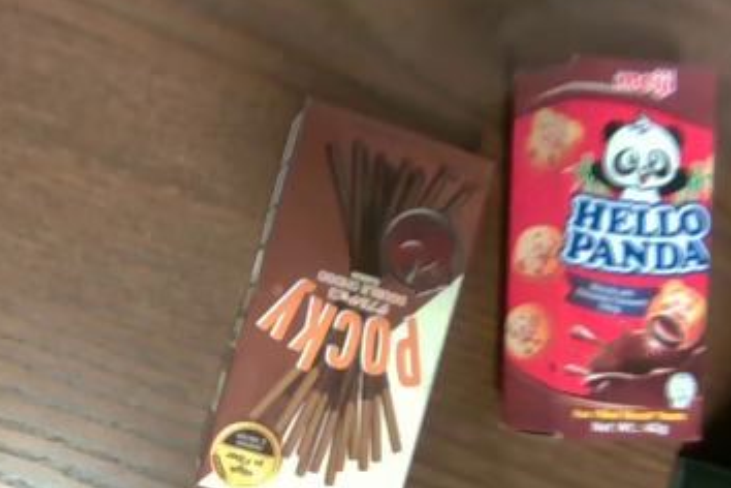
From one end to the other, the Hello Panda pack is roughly 139 mm.
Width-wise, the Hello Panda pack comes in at 73 mm.
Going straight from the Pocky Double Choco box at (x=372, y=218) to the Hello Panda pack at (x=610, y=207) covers 88 mm.
